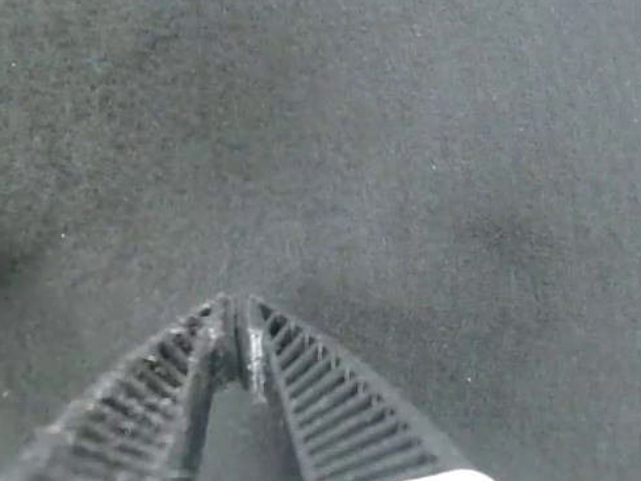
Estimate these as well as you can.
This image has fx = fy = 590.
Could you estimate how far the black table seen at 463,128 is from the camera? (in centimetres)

21.0

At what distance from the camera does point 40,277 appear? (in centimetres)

15.8

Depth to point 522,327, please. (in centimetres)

19.3

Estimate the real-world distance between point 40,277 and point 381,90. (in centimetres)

12.4

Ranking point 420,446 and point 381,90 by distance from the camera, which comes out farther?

point 381,90

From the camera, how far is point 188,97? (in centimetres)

18.5

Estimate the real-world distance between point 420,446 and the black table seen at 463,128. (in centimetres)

14.3

